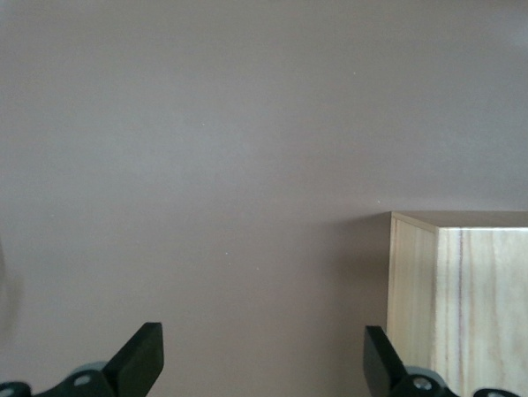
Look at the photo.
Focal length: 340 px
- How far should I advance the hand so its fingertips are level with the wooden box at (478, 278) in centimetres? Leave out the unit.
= 26.3
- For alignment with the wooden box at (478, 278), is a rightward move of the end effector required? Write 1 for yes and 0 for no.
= 1
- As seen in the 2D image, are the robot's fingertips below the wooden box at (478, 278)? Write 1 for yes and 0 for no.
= 1
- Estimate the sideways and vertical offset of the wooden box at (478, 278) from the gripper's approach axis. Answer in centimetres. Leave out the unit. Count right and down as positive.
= (25.4, 3.9)
